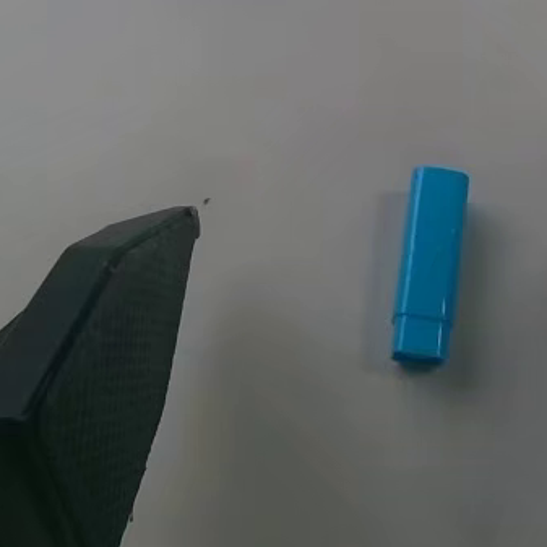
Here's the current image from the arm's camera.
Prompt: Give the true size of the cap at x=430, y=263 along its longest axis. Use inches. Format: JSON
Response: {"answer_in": 1.4}

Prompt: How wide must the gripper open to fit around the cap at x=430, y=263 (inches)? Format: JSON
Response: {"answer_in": 0.4}

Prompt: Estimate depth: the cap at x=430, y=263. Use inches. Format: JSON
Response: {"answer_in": 4.3}

